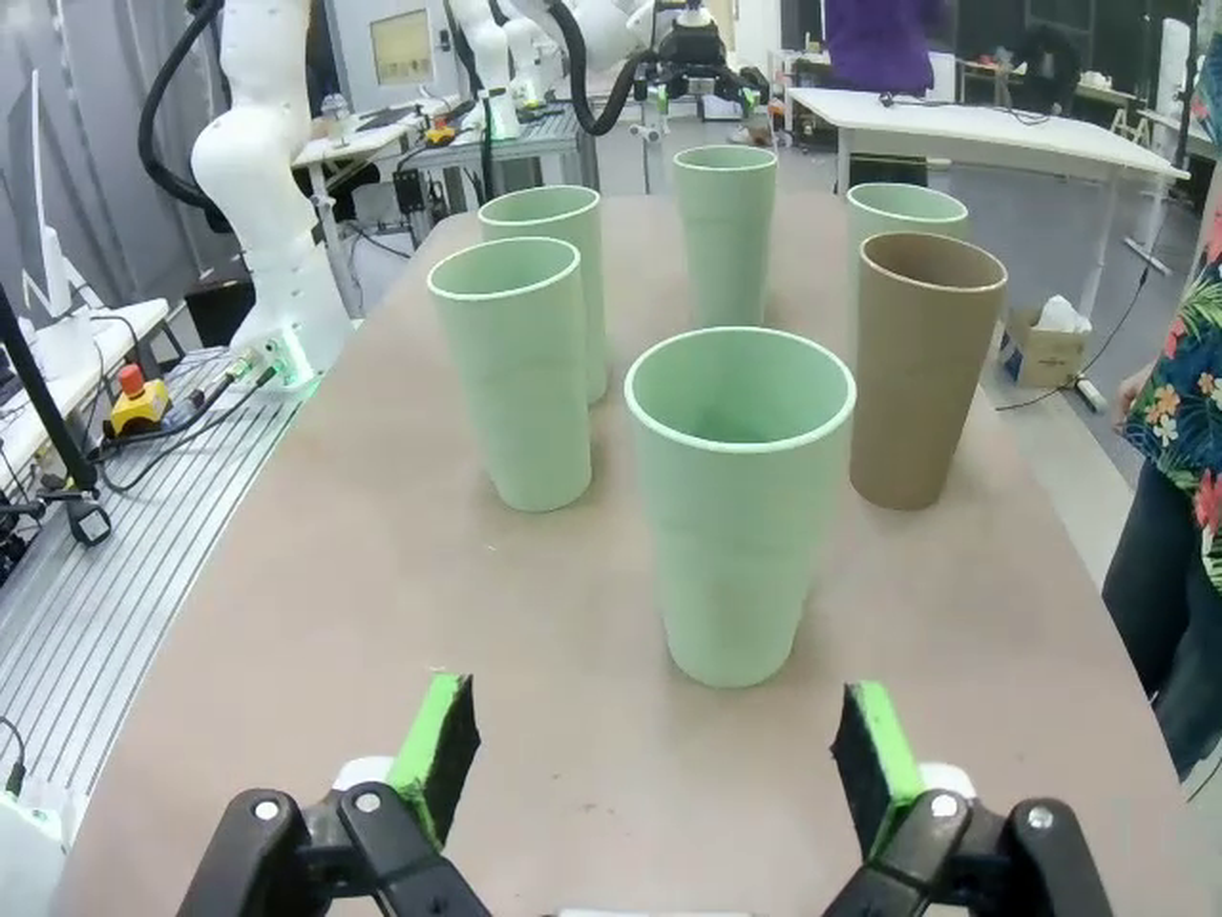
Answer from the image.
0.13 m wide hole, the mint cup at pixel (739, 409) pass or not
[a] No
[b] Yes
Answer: [b] Yes
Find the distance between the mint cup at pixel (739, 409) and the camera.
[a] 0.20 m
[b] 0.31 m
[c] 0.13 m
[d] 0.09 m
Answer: [b] 0.31 m
